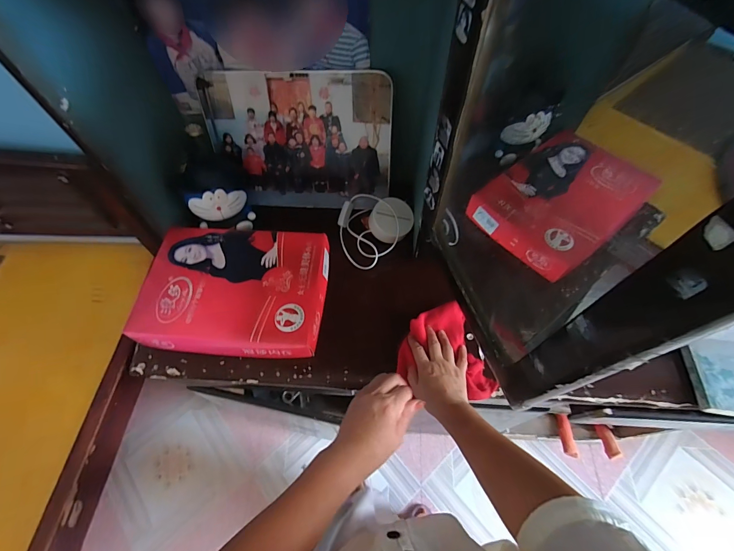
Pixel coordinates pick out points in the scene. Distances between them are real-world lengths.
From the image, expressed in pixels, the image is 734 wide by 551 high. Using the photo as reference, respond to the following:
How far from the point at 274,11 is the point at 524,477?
76.4cm

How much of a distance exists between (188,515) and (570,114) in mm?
1721

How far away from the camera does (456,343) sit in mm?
672

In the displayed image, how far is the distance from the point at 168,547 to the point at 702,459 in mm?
1901

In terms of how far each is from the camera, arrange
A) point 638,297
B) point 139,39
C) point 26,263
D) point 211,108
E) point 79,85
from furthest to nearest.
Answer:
point 26,263, point 211,108, point 139,39, point 79,85, point 638,297

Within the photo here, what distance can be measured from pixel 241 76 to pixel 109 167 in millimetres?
298

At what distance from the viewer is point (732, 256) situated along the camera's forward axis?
17.8 centimetres

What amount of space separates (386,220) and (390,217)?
0.01m

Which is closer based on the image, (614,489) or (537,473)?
(537,473)

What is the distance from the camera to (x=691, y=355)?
642 mm

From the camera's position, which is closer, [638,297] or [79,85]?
[638,297]

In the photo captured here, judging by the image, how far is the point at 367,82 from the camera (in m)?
0.66

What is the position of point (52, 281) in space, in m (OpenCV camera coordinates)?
(-1.084, 0.018, 1.170)

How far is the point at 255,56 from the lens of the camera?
0.63 meters

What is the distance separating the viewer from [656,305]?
0.23m

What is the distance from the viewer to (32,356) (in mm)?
1041

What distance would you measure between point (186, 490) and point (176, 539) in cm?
14.4

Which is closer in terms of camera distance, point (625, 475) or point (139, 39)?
point (139, 39)

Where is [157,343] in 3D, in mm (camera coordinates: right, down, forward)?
(-391, 125, 642)

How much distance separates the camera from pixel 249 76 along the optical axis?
66.8 cm

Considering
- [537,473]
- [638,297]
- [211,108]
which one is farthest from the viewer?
[211,108]

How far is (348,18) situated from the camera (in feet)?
1.83

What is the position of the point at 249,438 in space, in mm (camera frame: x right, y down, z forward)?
(-452, 617, 1339)
